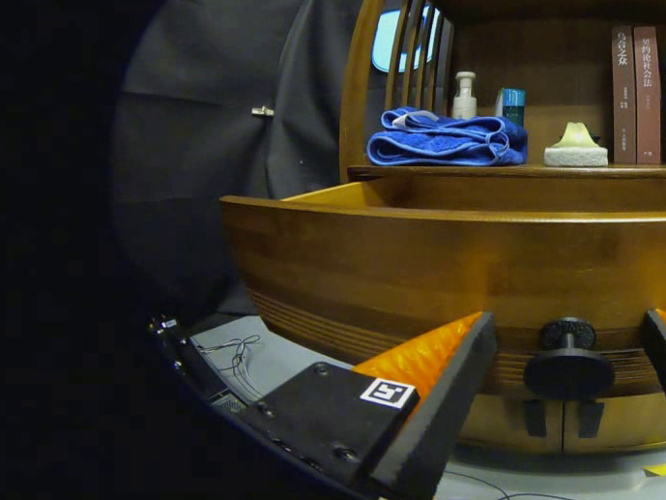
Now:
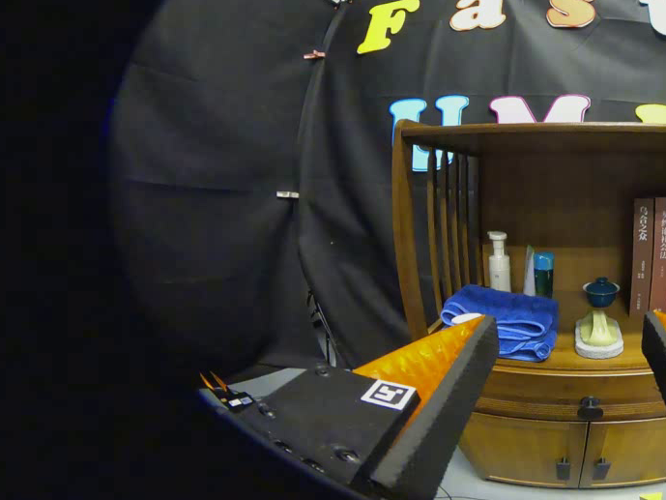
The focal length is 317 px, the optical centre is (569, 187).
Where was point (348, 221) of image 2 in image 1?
[319, 135]
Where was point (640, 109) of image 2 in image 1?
hidden
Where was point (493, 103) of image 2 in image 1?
hidden
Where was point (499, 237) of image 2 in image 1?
[466, 75]
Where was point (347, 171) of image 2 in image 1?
[324, 85]
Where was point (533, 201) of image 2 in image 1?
[507, 62]
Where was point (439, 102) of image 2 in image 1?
hidden
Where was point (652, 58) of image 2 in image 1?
out of view
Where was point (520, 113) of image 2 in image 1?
hidden
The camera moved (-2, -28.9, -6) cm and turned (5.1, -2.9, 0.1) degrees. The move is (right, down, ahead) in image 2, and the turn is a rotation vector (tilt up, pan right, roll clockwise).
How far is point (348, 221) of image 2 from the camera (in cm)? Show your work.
Same point in image 1: (319, 135)
Lens distortion: too large to triangulate
Depth by eye ~ 100.1 cm
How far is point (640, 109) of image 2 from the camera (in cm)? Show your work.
Same point in image 1: hidden, so can't triangulate
Depth by eye ~ 104.4 cm
